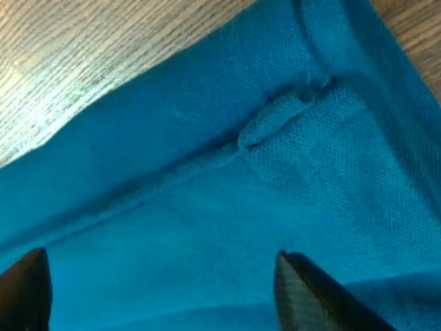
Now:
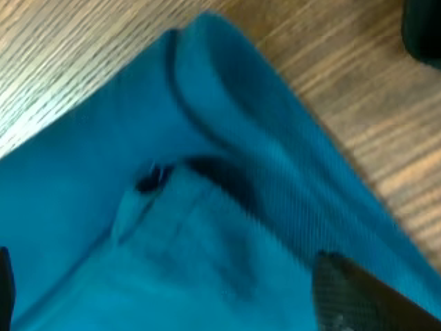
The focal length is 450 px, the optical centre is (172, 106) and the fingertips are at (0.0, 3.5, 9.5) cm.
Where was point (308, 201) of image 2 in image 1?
[410, 148]
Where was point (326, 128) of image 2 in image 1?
[427, 84]
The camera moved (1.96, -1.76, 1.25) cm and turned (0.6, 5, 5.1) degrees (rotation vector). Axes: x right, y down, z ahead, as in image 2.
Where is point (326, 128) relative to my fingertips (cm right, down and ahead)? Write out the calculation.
Same point in image 1: (427, 84)
Lens distortion: small
Without the rotation = (427, 84) rotated by (-0.6, -5, -5.1) degrees = (375, 70)
Disparity in y = 70 - 128 = -58 px
Pixels from centre = 70 - 106 = -36 px
Depth = (focal length * move down - pixels from centre * move ahead) / disparity = (450 * (-1.76) - (-36) * 1.25) / (-58) = (-792 - (-45)) / (-58) = -747 / (-58) = 12.9 cm
Right of the camera = (x - centre x) * depth / focal length = (326 - 172) * 12.9 / 450 = 4.4 cm
Down from the camera = (y - centre y) * depth / focal length = (128 - 106) * 12.9 / 450 = 0.6 cm
Offset = (right, down, depth) - fingertips = (4.4, 0.6, 12.9) - (0.0, 3.5, 9.5) = (4.4, -2.9, 3.4) cm
Is that point where the fingertips would close? no
